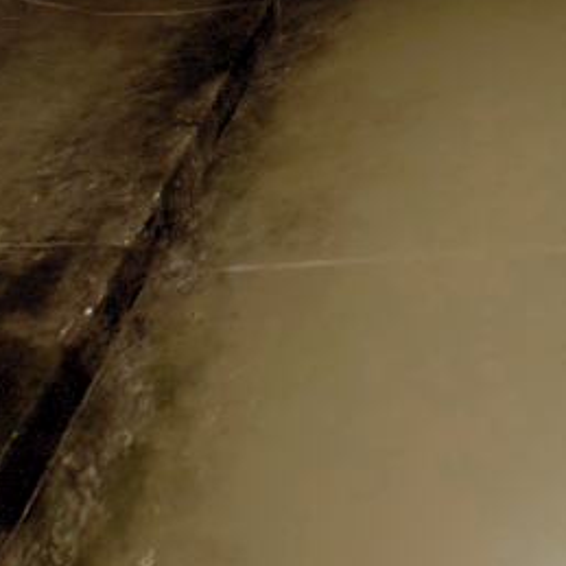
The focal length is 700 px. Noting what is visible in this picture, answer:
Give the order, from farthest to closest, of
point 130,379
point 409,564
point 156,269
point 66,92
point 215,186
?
point 66,92
point 215,186
point 156,269
point 130,379
point 409,564

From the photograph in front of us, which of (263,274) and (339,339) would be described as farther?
(263,274)

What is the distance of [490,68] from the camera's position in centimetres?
199

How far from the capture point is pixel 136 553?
1.43 metres

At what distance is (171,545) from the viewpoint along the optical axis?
142 cm

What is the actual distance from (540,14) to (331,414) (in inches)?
58.1

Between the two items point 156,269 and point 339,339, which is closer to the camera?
point 339,339

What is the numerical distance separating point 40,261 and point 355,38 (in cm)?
128

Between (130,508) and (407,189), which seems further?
(407,189)

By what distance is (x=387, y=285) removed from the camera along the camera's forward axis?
5.25 ft

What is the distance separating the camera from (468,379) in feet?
4.52

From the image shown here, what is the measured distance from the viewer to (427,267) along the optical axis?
159 centimetres

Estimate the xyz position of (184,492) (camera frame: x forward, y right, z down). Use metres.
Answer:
(1.47, -0.17, 0.37)

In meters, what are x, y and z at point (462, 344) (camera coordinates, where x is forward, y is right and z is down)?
(1.43, 0.36, 0.11)

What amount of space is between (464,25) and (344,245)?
1012 millimetres

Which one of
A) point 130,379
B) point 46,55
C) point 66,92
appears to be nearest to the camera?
point 130,379

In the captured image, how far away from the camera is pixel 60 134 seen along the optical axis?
2.31 m

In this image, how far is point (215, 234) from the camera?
76.8 inches

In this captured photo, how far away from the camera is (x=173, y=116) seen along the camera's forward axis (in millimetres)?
2203

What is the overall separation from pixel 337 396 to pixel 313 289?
0.30 meters

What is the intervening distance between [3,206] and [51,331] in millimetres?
584

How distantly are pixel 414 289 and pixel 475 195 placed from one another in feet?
1.01

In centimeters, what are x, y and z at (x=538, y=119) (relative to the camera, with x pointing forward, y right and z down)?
(176, 69, -44)
